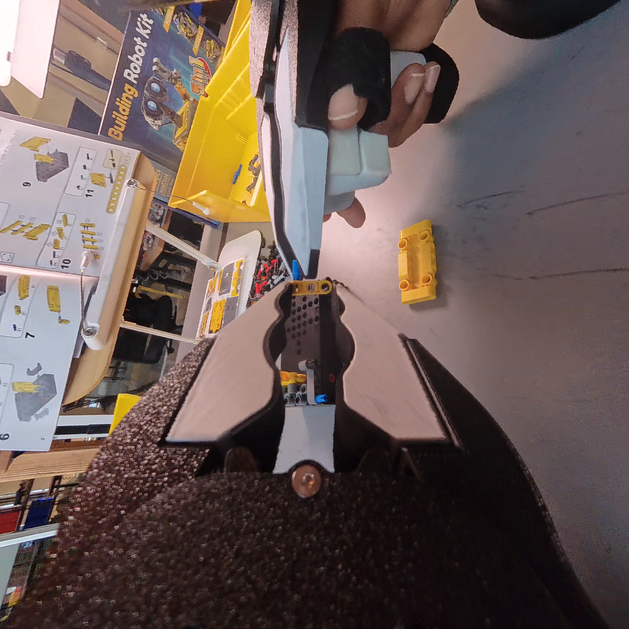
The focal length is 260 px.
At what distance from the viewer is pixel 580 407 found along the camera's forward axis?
0.113 m

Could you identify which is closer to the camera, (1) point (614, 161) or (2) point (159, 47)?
(1) point (614, 161)

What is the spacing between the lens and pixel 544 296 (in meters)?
0.131

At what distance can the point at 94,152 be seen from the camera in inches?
13.17

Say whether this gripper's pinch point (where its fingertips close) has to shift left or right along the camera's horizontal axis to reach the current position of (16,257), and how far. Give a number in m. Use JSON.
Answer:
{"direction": "left", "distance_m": 0.318}

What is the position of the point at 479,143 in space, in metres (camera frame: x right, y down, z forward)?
(0.108, -0.112, 0.173)

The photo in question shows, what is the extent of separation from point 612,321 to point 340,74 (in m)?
0.155

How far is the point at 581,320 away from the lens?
0.390 ft

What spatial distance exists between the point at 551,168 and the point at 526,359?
0.102 metres

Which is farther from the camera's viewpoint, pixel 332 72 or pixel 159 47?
pixel 159 47

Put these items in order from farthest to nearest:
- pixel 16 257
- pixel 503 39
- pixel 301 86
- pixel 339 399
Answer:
1. pixel 16 257
2. pixel 503 39
3. pixel 301 86
4. pixel 339 399

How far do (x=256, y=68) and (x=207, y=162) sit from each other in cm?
43.1

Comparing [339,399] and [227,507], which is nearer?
[227,507]

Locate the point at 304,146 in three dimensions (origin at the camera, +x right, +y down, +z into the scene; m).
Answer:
(-0.004, -0.072, 0.114)

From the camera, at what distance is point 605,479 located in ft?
0.340

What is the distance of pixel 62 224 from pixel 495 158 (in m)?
0.424

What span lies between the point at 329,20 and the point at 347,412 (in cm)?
14.1

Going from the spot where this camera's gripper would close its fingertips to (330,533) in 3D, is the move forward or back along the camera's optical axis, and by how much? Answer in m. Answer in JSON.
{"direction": "back", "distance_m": 0.107}

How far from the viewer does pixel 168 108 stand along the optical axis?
18.64 inches

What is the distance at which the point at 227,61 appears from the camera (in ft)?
1.240

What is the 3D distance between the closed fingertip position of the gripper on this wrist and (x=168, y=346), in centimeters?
250.4

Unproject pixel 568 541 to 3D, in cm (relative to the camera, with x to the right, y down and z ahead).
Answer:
(10.3, 9.3, 10.8)

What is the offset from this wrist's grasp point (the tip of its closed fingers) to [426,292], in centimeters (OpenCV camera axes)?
(7.2, 0.0, 1.7)

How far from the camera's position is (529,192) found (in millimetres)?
145

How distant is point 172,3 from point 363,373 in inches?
8.37

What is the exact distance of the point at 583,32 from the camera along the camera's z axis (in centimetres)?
14.2

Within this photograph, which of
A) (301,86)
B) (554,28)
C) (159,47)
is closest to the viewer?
(301,86)
